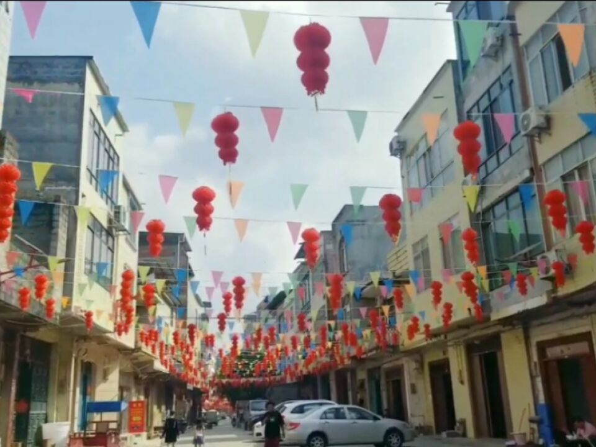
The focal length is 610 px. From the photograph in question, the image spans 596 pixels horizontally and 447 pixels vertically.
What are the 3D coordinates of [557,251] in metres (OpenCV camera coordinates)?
(5.85, 0.63, 13.99)

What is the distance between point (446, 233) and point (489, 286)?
2.05m

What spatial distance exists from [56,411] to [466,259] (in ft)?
43.9

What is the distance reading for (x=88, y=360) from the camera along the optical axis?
70.2 feet

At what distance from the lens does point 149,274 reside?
30.3 metres

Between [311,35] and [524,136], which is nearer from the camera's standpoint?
[311,35]

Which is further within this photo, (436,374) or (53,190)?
(436,374)

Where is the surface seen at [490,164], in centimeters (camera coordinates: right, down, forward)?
(555, -169, 1782)

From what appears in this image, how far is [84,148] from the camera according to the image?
59.5 ft

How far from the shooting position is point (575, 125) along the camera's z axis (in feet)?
44.9

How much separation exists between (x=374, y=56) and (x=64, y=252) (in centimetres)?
1274

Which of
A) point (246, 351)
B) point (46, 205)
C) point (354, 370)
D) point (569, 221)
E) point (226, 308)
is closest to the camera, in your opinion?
point (569, 221)

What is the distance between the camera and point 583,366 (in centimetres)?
1449

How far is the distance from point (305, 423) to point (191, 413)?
161 ft

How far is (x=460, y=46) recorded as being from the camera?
19681 mm

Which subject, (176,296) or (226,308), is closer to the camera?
(226,308)

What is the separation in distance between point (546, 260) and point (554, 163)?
2.30m

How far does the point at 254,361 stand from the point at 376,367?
2282 centimetres

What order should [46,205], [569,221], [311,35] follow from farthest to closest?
[46,205] → [569,221] → [311,35]

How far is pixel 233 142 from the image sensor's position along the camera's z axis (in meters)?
8.82

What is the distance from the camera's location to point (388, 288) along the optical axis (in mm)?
26250

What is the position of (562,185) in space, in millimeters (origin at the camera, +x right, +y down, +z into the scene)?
(6009, -855, 14095)

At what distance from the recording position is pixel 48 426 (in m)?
16.8
